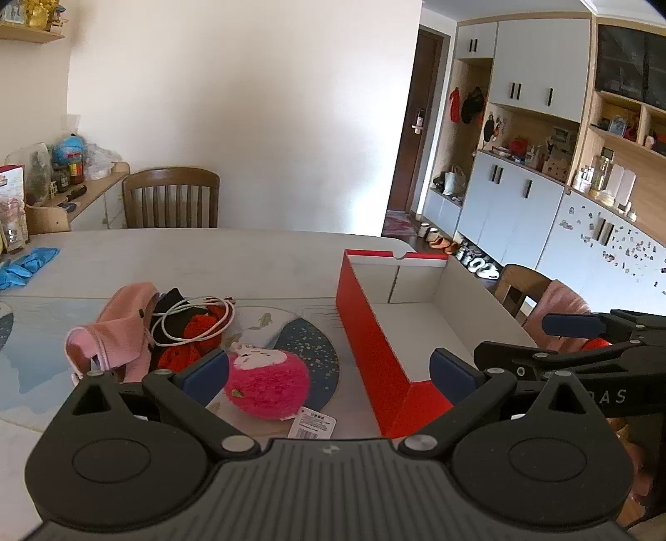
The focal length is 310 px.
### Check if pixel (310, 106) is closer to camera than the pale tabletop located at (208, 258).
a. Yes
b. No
b

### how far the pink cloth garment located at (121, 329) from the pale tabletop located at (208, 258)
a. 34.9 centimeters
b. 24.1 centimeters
a

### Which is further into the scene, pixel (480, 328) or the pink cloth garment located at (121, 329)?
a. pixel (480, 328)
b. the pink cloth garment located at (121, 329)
a

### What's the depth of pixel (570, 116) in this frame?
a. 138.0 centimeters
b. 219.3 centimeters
a

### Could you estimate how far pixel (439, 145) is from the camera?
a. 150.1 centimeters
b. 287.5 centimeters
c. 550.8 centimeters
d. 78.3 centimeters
b

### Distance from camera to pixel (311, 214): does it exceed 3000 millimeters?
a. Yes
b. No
b

